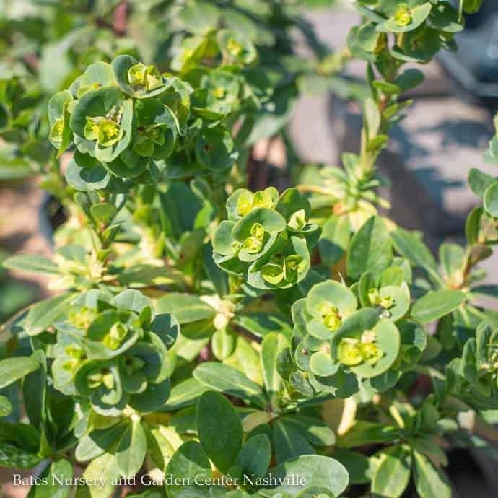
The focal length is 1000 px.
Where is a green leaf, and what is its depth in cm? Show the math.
Location: (219, 429)
Opposite edges: (210, 391), (227, 471)
Apparent size = √((227 - 210)² + (471 - 391)²) = 82 px
Real size ≈ 4.4 cm
Depth = focal length × real size / apparent size = 1000 × 4.4 / 82 = 53.7 cm
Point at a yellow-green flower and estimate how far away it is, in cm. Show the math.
Location: (144, 76)
Opposite edges: (128, 71), (162, 81)
Apparent size = √((162 - 128)² + (81 - 71)²) = 35 px
Real size ≈ 1.8 cm
Depth = focal length × real size / apparent size = 1000 × 1.8 / 35 = 51.4 cm
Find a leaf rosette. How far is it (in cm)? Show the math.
Location: (115, 351)
Opposite edges: (71, 311), (166, 399)
Apparent size = √((166 - 71)² + (399 - 311)²) = 129 px
Real size ≈ 6.5 cm
Depth = focal length × real size / apparent size = 1000 × 6.5 / 129 = 50.4 cm
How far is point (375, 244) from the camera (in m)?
0.595
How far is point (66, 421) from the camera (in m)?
0.593
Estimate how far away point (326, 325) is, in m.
0.493
